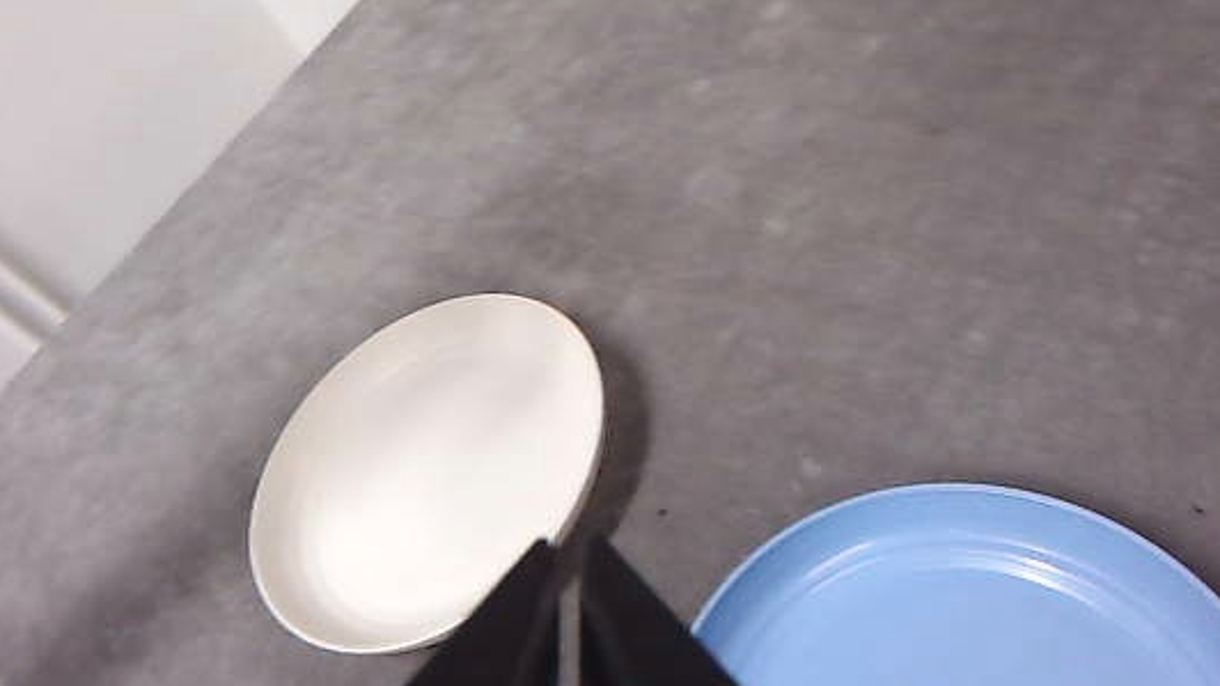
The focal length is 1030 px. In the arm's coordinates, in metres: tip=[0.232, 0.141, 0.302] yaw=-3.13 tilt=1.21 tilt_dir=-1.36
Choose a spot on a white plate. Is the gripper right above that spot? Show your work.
White plate: at (441, 450)
Where the gripper would land: below the image
Error right in the image ≈ -0.202 m
Error up in the image ≈ 0.267 m
Image right, in the arm's axes = (cos(yaw), sin(yaw)) = (cos(-3.13), sin(-3.13)) = (-1.000, -0.012)
Image up, in the arm's axes = (-sin(yaw), cos(yaw)) = (0.012, -1.000)
Move = error right × image right + error up × image up = -0.202 × (-1.000, -0.012) + 0.267 × (0.012, -1.000) = (0.205, -0.265) m
Target = tip + move = (0.232, 0.141) + (0.205, -0.265) = (0.437, -0.124) m
Distance to move = √(0.205² + (-0.265)²) = 0.335 m
Lined up (within 0.02 m)? 0.335 ≥ 0.02, so no
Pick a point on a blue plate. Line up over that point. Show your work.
Blue plate: at (1012, 668)
Where the gripper would land: below the image
Error right in the image ≈ 0.033 m
Error up in the image ≈ 0.105 m
Image right, in the arm's axes = (cos(yaw), sin(yaw)) = (cos(-3.13), sin(-3.13)) = (-1.000, -0.012)
Image up, in the arm's axes = (-sin(yaw), cos(yaw)) = (0.012, -1.000)
Move = error right × image right + error up × image up = 0.033 × (-1.000, -0.012) + 0.105 × (0.012, -1.000) = (-0.032, -0.105) m
Target = tip + move = (0.232, 0.141) + (-0.032, -0.105) = (0.200, 0.036) m
Distance to move = √((-0.032)² + (-0.105)²) = 0.110 m
Lined up before moving (within 0.02 m)? 0.110 ≥ 0.02, so no
